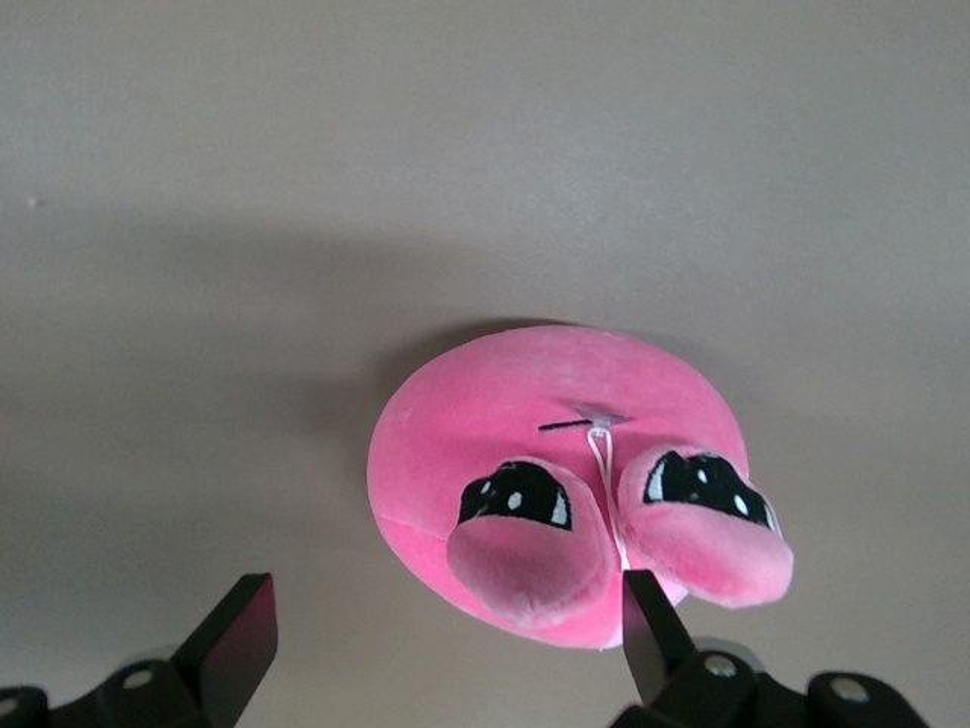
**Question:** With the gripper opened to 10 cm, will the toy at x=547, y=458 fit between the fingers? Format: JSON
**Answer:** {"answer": false}

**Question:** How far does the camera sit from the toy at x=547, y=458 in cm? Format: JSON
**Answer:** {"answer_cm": 21.3}

